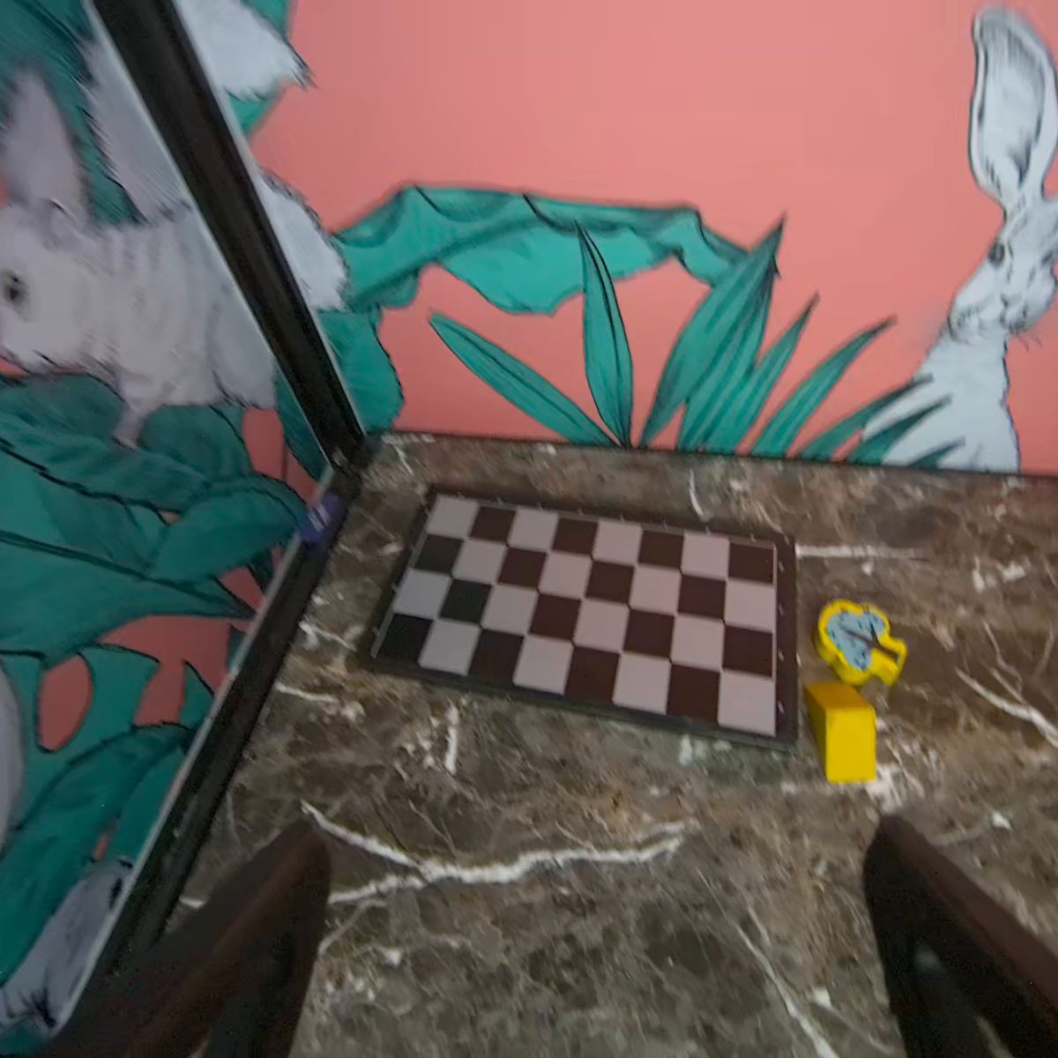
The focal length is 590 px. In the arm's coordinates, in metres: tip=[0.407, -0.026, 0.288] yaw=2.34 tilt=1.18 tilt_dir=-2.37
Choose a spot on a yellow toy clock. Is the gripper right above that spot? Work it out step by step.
Yellow toy clock: at (859, 639)
Where the gripper would land: (602, 994)
Offset right in the image ≈ 0.175 m
Offset up in the image ≈ 0.177 m
Image right, in the arm's axes = (cos(yaw), sin(yaw)) = (cos(2.34), sin(2.34)) = (-0.696, 0.718)
Image up, in the arm's axes = (-sin(yaw), cos(yaw)) = (-0.718, -0.696)
Move = offset right * image right + offset up * image up = 0.175 * (-0.696, 0.718) + 0.177 * (-0.718, -0.696) = (-0.249, 0.002) m
New position = tip + move = (0.407, -0.026) + (-0.249, 0.002) = (0.158, -0.024) m
Distance to move = sqrt((-0.249)^2 + 0.002^2) = 0.249 m
Lined up (within 0.02 m)? 0.249 >= 0.02, so no
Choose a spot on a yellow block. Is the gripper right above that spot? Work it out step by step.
Yellow block: at (847, 742)
Where the gripper would land: (602, 994)
Offset right in the image ≈ 0.150 m
Offset up in the image ≈ 0.111 m
Image right, in the arm's axes = (cos(yaw), sin(yaw)) = (cos(2.34), sin(2.34)) = (-0.696, 0.718)
Image up, in the arm's axes = (-sin(yaw), cos(yaw)) = (-0.718, -0.696)
Move = offset right * image right + offset up * image up = 0.150 * (-0.696, 0.718) + 0.111 * (-0.718, -0.696) = (-0.184, 0.030) m
New position = tip + move = (0.407, -0.026) + (-0.184, 0.030) = (0.223, 0.004) m
Distance to move = sqrt((-0.184)^2 + 0.030^2) = 0.186 m
Lined up (within 0.02 m)? 0.186 >= 0.02, so no
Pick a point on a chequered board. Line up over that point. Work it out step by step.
Chequered board: at (583, 613)
Where the gripper would land: (602, 994)
Offset right in the image ≈ -0.010 m
Offset up in the image ≈ 0.191 m
Image right, in the arm's axes = (cos(yaw), sin(yaw)) = (cos(2.34), sin(2.34)) = (-0.696, 0.718)
Image up, in the arm's axes = (-sin(yaw), cos(yaw)) = (-0.718, -0.696)
Move = offset right * image right + offset up * image up = -0.010 * (-0.696, 0.718) + 0.191 * (-0.718, -0.696) = (-0.130, -0.140) m
New position = tip + move = (0.407, -0.026) + (-0.130, -0.140) = (0.277, -0.166) m
Distance to move = sqrt((-0.130)^2 + (-0.140)^2) = 0.191 m
Lined up before the move (within 0.02 m)? 0.191 >= 0.02, so no
